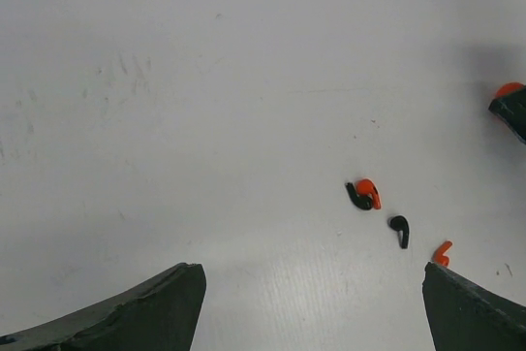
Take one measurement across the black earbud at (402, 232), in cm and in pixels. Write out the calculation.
Actual size: about 2.8 cm
Edge pixels: (394, 216), (408, 242)
Size in pixels = sqrt((408 - 394)^2 + (242 - 216)^2) = 30 px
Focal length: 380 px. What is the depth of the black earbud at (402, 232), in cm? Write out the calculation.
Depth = focal length * actual size / size in pixels = 380 * 2.8 / 30 = 35.5 cm
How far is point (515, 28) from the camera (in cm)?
46.1
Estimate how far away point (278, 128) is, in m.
0.349
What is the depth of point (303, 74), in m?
0.364
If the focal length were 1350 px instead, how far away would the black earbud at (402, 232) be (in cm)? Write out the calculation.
Depth = focal length * actual size / size in pixels = 1350 * 2.8 / 30 = 126.0 cm
